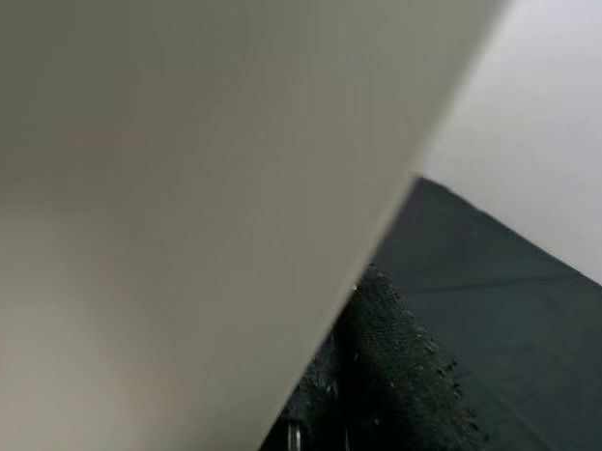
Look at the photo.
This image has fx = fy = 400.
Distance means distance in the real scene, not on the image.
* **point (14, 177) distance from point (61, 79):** 2.8cm
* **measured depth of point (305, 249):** 9.3cm
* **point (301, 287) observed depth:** 8.1cm
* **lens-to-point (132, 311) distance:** 8.6cm
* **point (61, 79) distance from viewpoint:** 9.4cm
